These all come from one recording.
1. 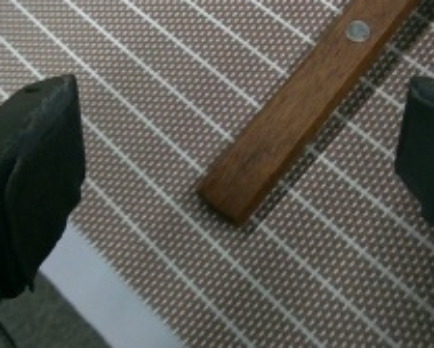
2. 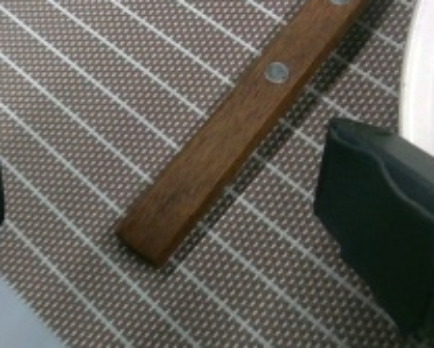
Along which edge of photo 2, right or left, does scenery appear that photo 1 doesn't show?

Right

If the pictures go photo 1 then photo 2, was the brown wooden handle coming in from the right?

Yes

